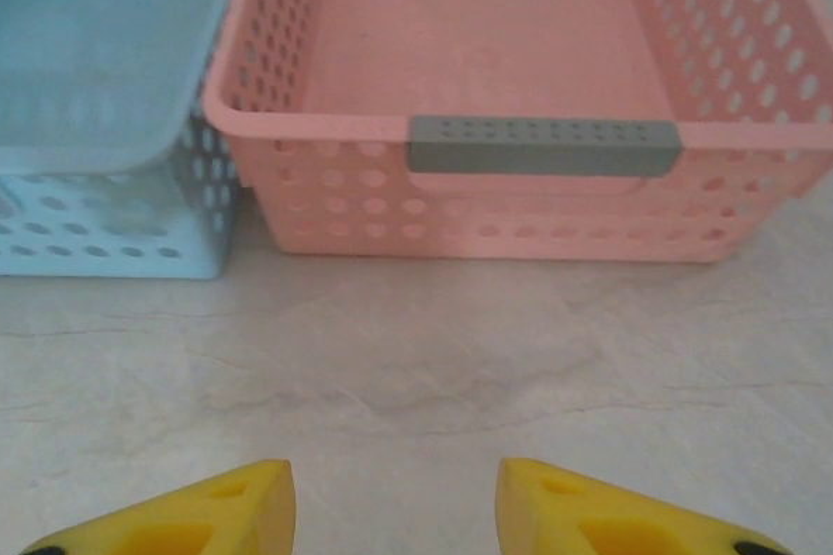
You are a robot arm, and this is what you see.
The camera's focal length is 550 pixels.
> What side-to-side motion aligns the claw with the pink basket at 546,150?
right: 1.8 inches
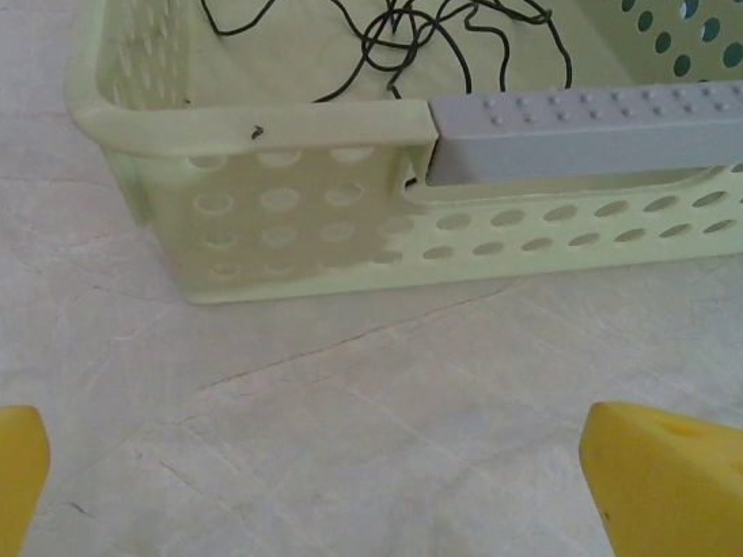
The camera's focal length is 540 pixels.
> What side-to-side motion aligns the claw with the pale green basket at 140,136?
left: 1.2 inches
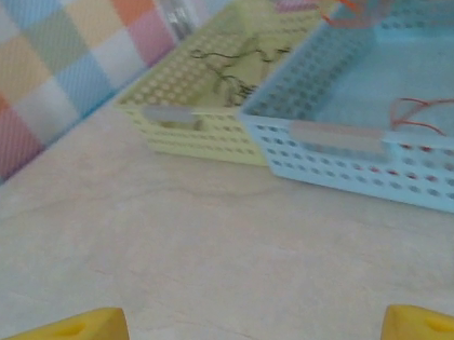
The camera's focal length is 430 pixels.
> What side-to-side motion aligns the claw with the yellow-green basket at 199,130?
left: 2.1 inches
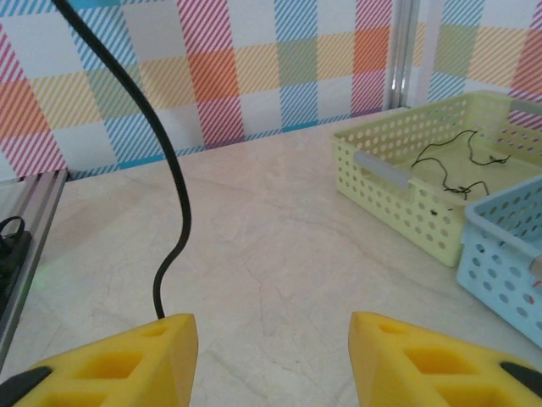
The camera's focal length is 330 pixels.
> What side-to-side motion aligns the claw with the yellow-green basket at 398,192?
right: 5.3 inches
